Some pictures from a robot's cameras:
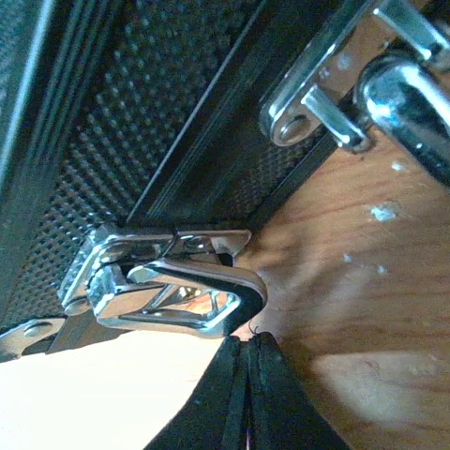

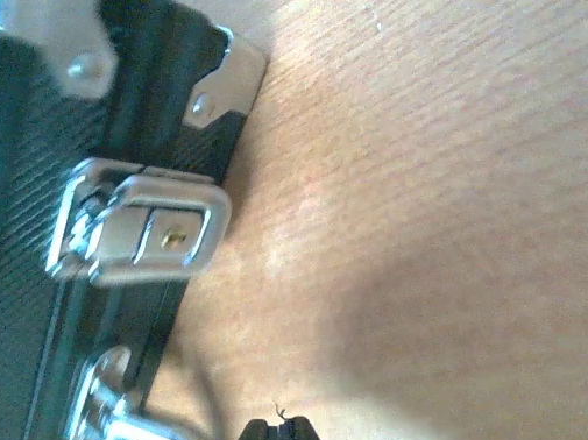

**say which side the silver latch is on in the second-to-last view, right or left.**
left

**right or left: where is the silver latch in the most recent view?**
left

